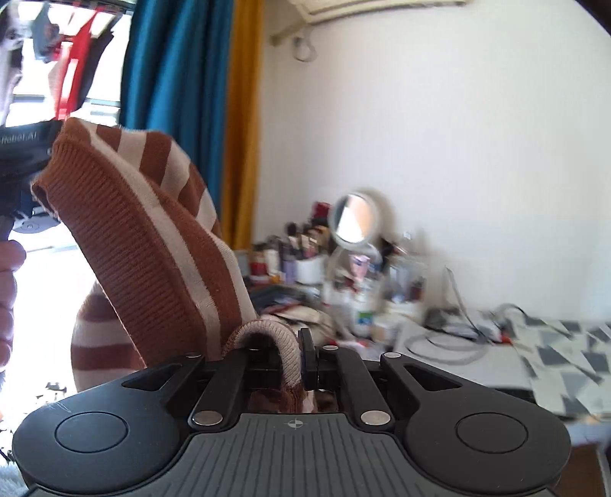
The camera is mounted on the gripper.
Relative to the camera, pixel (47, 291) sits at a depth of 140.2 cm.
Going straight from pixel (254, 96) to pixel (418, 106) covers 69.4 cm.
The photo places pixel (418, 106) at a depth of 95.4 cm.
